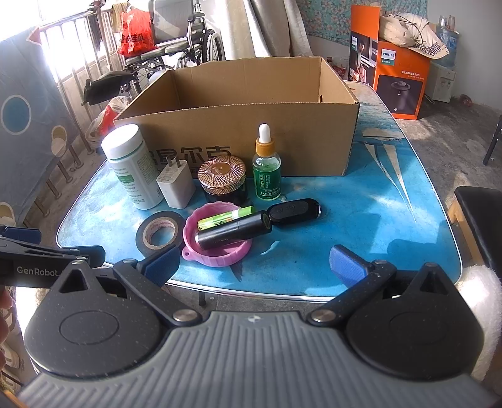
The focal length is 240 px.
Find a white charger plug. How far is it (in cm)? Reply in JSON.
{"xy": [175, 182], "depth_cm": 27.4}
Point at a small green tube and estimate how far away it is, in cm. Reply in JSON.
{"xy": [208, 222], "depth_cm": 25.9}
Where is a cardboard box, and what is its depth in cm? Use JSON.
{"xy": [206, 111], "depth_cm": 25.8}
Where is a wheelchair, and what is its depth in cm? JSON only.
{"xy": [201, 45], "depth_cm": 134.8}
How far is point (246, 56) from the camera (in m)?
1.296
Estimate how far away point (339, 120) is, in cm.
25.7
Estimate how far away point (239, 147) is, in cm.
29.7
